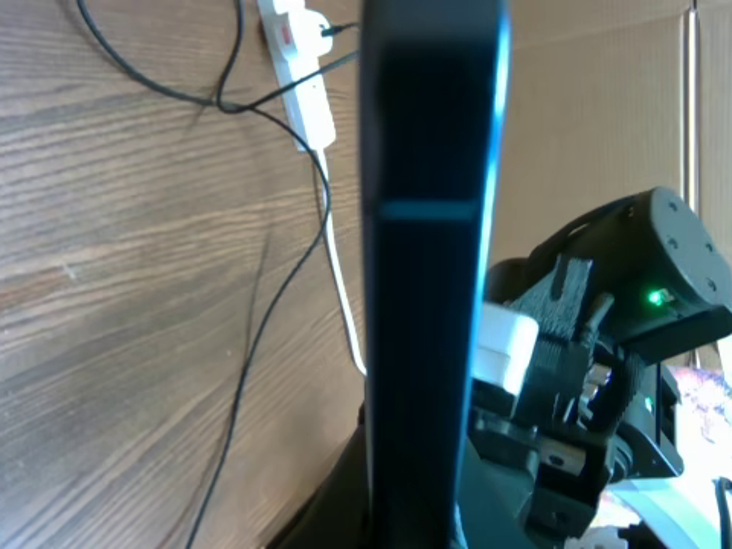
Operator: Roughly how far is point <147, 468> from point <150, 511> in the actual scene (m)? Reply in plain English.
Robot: Straight line: 0.038 m.
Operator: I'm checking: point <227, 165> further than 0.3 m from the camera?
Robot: Yes.
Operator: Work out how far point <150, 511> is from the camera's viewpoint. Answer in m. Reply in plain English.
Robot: 0.434 m, roughly.
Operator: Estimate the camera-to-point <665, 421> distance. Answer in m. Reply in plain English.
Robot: It's 0.264 m away.
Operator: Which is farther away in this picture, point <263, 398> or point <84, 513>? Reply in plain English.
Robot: I think point <263, 398>.
